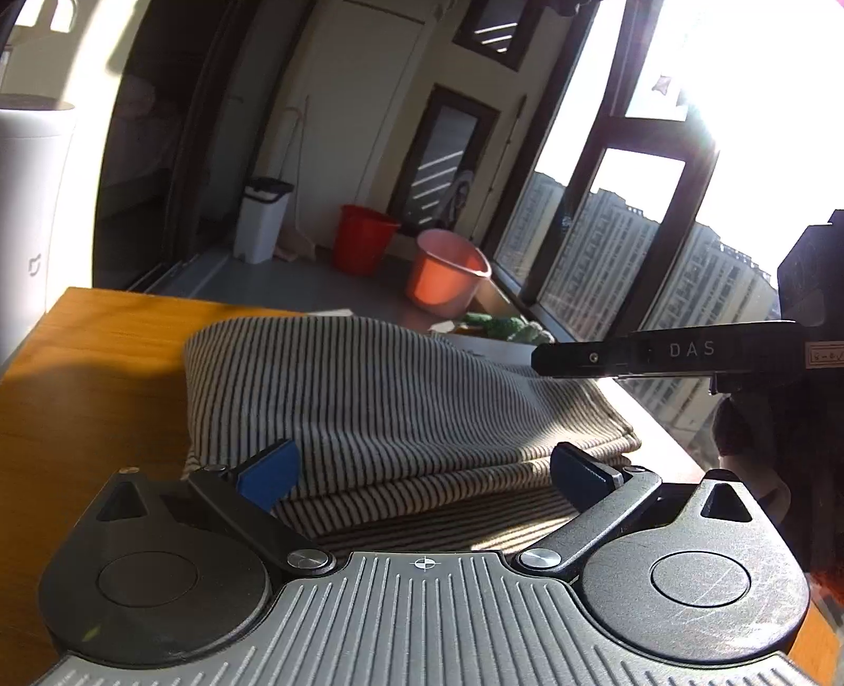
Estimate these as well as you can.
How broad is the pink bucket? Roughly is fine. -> roughly 0.4 m
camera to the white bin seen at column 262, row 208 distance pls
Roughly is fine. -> roughly 1.7 m
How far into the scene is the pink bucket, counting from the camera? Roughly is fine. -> roughly 1.9 m
